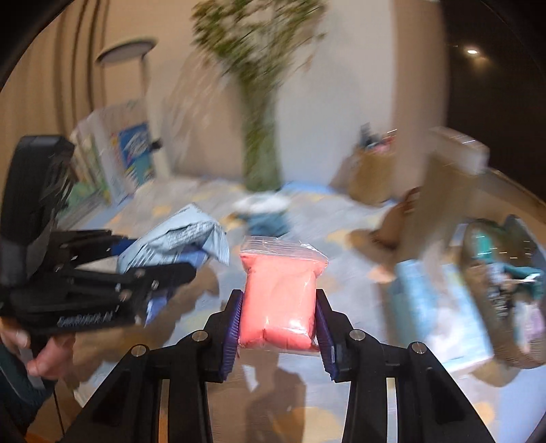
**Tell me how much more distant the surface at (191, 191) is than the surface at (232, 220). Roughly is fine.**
11 cm

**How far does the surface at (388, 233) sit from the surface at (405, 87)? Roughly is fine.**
34 cm

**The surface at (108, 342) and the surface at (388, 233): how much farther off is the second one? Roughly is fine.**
11 cm

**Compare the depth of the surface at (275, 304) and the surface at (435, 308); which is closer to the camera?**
the surface at (275, 304)

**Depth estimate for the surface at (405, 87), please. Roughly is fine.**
30 cm

